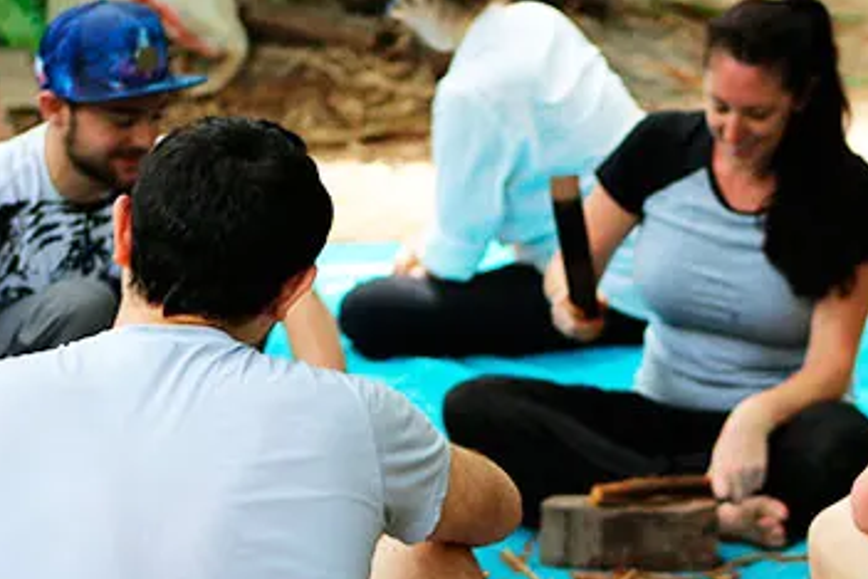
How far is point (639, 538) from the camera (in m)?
4.199
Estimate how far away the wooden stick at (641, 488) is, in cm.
432.8
